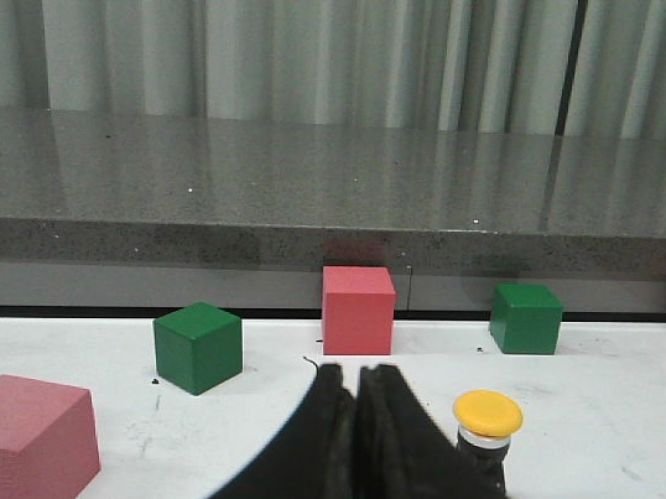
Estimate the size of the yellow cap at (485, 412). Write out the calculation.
Real size ~ 3.5 cm
Opposite edges: (455, 406), (521, 420)
Size in pixels = sqrt((521 - 455)**2 + (420 - 406)**2) = 67 px
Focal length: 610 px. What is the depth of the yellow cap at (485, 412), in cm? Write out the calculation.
Depth = focal length * real size / size in pixels = 610 * 3.5 / 67 = 31.9 cm
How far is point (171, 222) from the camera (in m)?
0.538
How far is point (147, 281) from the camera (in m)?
0.562
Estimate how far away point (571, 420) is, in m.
0.456
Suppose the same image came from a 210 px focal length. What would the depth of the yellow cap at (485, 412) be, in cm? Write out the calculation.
Depth = focal length * real size / size in pixels = 210 * 3.5 / 67 = 11.0 cm
